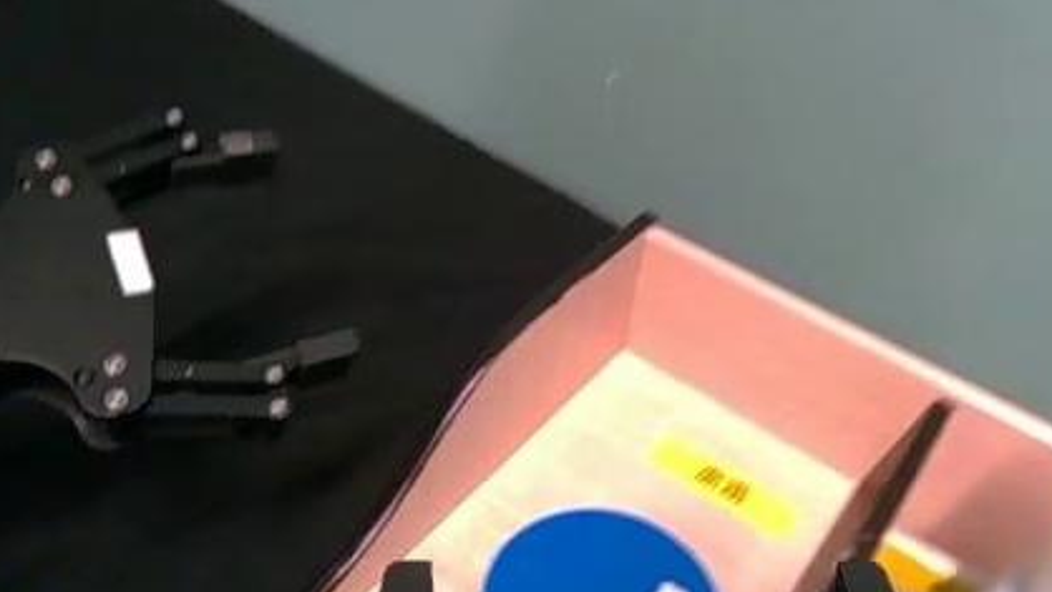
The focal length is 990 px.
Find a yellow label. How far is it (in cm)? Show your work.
Position in the image: (726, 487)
Endpoints: (657, 446), (793, 526)
Size in the image = √((793 − 657)² + (526 − 446)²) = 158 px
Actual size ≈ 5.0 cm
Distance from the camera = focal length × actual size / size in the image = 990 × 5.0 / 158 = 31.3 cm
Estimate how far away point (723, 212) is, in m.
0.522
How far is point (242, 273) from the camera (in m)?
0.490
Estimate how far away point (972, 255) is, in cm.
44.3
